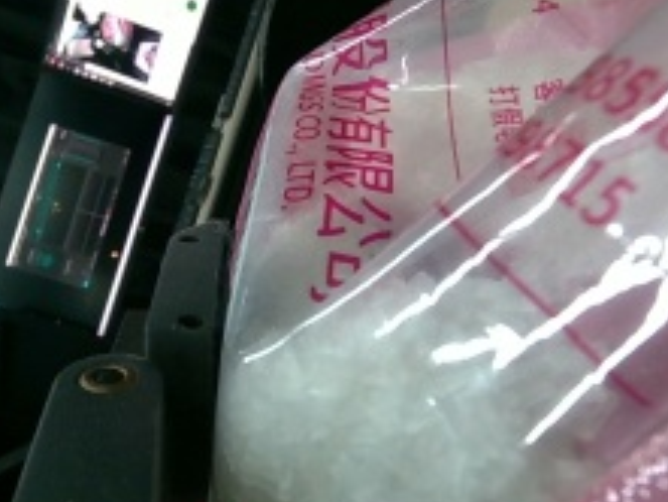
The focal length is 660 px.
The depth of the lit screen at pixel (140, 1) is 1.4 metres.
Looking at the surface at (267, 470) and the surface at (264, 89), the camera sits closer to the surface at (267, 470).
Seen from the camera, the surface at (71, 349) lies at a depth of 1.5 metres.
The surface at (234, 170) has a depth from the camera of 1.1 metres.
The surface at (43, 261) is at a depth of 1.4 metres.
From the look of it, the surface at (68, 182) is 1.4 metres from the camera.
